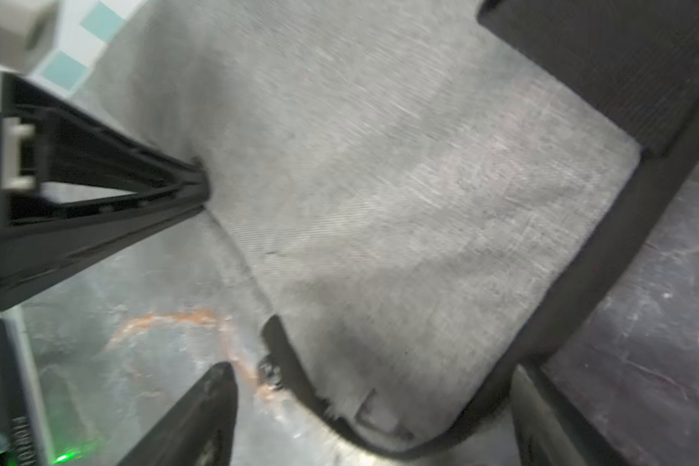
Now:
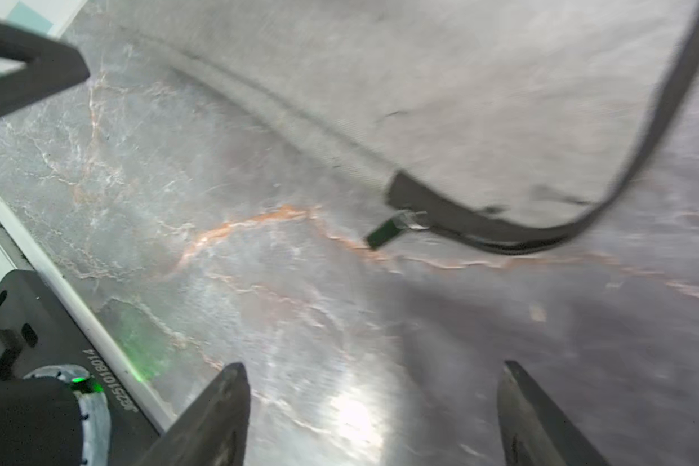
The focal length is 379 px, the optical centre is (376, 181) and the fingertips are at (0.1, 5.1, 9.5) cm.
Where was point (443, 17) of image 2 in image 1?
[344, 147]
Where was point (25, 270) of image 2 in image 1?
out of view
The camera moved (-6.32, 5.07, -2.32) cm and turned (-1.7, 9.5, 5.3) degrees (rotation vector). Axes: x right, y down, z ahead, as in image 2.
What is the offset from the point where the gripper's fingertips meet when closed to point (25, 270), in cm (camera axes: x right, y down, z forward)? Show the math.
Same point in image 1: out of view, so can't triangulate
Depth by eye ~ 22.6 cm
Right of the camera ~ -21.0 cm
Down from the camera ~ 5.0 cm
From the fingertips = (right, down, depth) - fingertips = (-21.0, 5.0, 22.6) - (0.1, 5.1, 9.5) = (-21.1, -0.1, 13.1) cm
Between the fingers? no
